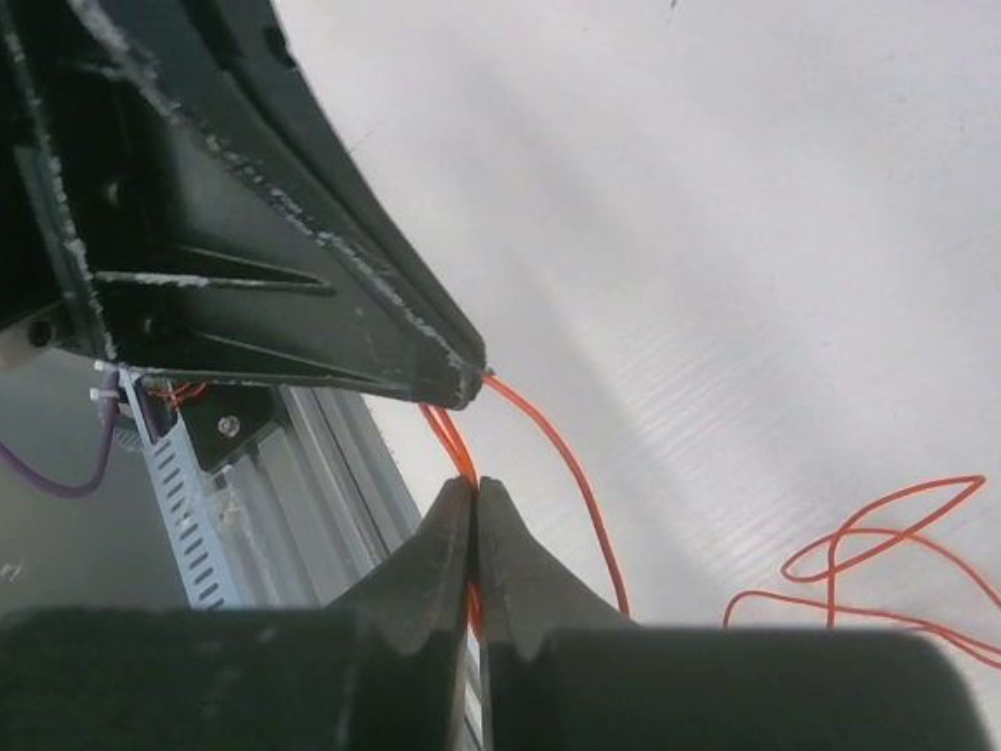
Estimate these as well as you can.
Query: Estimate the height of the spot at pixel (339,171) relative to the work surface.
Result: approx. 22.7 centimetres
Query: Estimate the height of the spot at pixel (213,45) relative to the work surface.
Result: approx. 24.8 centimetres
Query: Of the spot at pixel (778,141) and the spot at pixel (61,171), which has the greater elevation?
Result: the spot at pixel (61,171)
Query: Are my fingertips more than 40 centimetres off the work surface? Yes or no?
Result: no
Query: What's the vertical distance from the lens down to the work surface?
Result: approx. 32.1 centimetres
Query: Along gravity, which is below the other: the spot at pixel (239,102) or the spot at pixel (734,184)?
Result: the spot at pixel (734,184)
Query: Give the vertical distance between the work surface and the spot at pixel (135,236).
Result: approx. 23.3 centimetres
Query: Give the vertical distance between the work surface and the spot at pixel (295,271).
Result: approx. 22.1 centimetres
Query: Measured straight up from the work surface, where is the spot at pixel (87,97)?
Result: approx. 25.2 centimetres
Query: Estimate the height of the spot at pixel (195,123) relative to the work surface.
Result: approx. 24.6 centimetres
